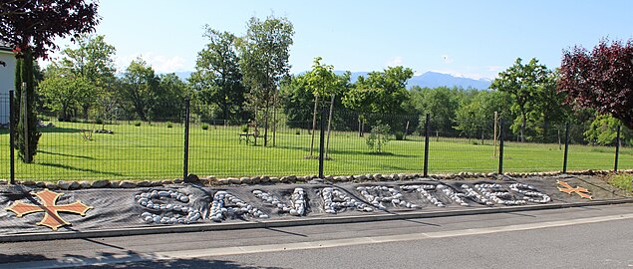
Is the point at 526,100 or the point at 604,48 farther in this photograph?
the point at 526,100

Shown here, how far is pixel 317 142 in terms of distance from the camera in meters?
21.2

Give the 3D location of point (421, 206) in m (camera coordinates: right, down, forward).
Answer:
(2.23, 1.54, 10.99)

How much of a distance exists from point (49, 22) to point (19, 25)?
1.48ft

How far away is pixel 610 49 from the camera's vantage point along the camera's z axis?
14773 millimetres

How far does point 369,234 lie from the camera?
857 centimetres

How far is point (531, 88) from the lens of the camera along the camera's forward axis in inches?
2314

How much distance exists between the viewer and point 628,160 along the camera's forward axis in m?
26.0

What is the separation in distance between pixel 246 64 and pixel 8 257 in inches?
868

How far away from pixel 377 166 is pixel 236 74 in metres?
61.0

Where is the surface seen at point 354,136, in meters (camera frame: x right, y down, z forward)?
(1.25, 0.08, 16.97)

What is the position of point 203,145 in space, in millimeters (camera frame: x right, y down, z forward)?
(-2993, 305, 13680)

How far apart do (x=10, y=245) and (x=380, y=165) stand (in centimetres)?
1203

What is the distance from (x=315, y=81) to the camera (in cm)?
2161

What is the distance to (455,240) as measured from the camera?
832 cm

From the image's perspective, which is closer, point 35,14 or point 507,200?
point 35,14

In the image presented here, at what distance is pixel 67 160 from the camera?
14.6 m

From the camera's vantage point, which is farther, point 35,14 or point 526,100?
point 526,100

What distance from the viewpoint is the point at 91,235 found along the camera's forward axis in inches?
298

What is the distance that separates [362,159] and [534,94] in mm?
45863

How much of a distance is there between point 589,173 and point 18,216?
15.6 m

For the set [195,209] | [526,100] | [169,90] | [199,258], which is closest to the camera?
[199,258]

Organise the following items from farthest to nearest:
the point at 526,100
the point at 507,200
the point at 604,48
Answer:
the point at 526,100 → the point at 604,48 → the point at 507,200
